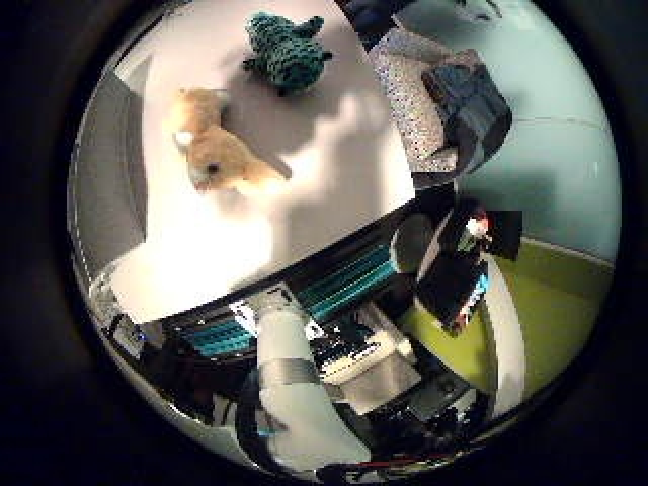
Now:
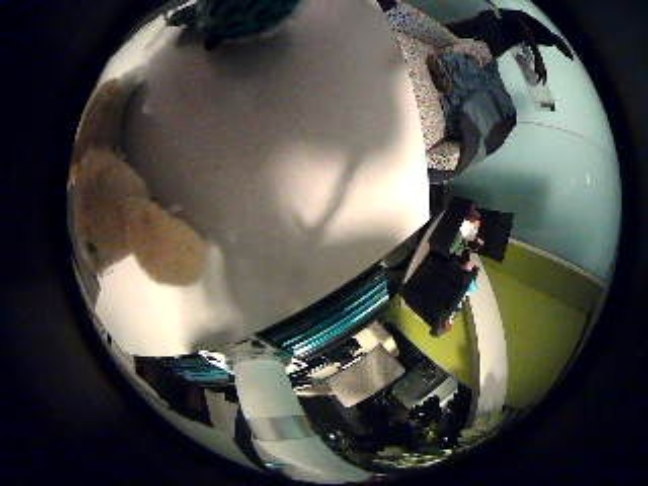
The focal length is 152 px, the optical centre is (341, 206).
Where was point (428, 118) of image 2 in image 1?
[426, 128]
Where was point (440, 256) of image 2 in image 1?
[450, 254]
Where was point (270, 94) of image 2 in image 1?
[311, 120]
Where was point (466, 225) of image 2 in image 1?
[473, 223]
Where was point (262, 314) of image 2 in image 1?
[297, 247]
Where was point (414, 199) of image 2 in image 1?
[397, 179]
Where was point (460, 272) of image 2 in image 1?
[469, 266]
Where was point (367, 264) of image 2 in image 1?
[367, 219]
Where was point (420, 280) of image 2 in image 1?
[433, 279]
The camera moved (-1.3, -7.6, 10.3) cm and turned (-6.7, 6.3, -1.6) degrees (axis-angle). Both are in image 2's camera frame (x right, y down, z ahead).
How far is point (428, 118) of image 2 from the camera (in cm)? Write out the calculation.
Same point in image 1: (426, 128)
Lens distortion: too large to triangulate
Estimated depth: about 62.2 cm
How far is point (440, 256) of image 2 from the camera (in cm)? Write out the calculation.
Same point in image 1: (450, 254)
Lens distortion: too large to triangulate
Estimated depth: about 75.6 cm
